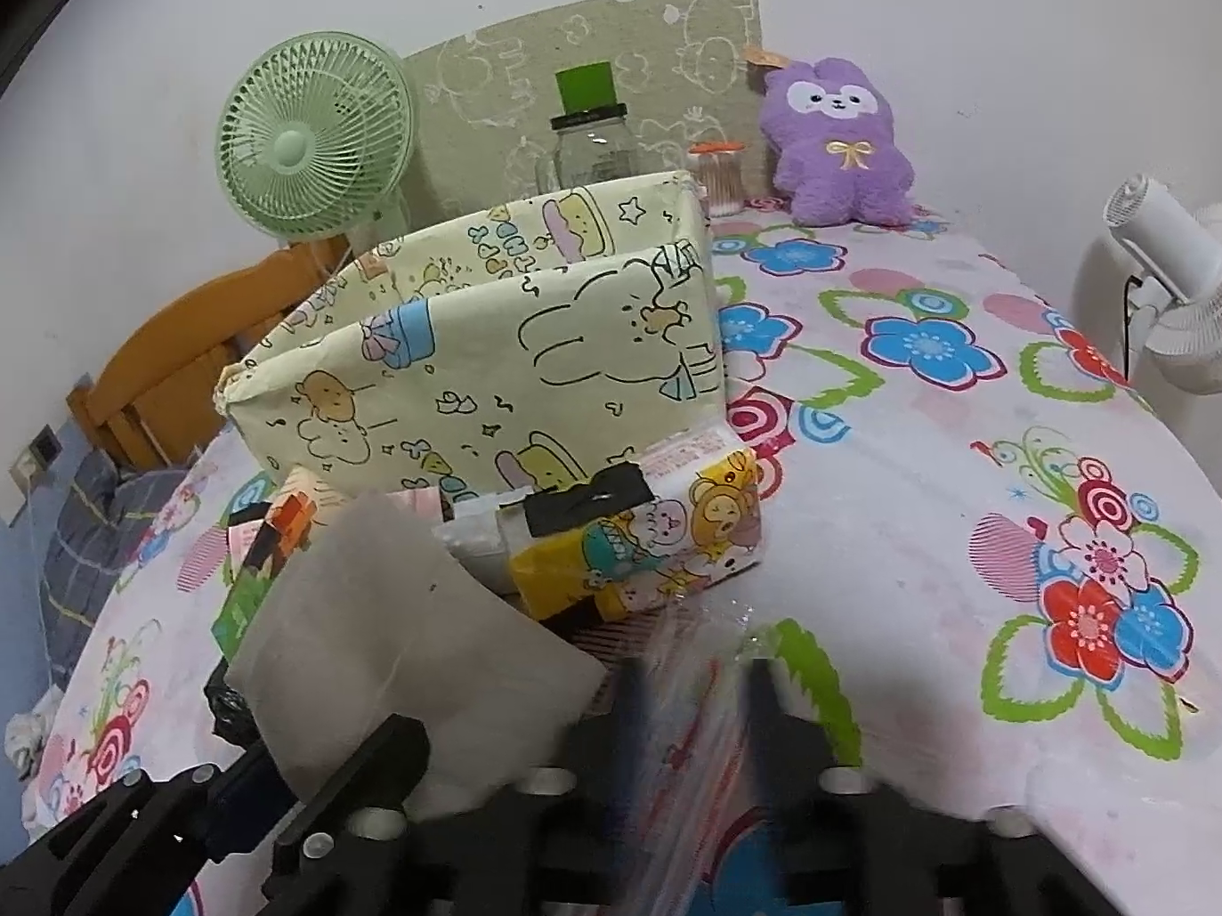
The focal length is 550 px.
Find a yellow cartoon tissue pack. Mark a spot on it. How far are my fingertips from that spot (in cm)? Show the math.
Where the fingertips would meet: at (696, 689), depth ≈ 12.9 cm
Yellow cartoon tissue pack: at (663, 525), depth ≈ 14.5 cm
Ahead = object depth - fingertip depth = 14.5 - 12.9 = 1.6 cm
Right of the fingertips ≈ -0.9 cm
Down from the fingertips ≈ -4.0 cm
Distance = √(ahead² + right² + down²) = √(1.6² + (-0.9)² + (-4.0)²) = 4.4 cm
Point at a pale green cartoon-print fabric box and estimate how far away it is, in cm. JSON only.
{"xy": [520, 344], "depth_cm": 15.4}
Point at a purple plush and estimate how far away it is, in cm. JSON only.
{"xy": [841, 167], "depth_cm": 40.2}
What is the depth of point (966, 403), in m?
0.230
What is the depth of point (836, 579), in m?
0.175
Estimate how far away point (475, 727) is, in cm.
12.6
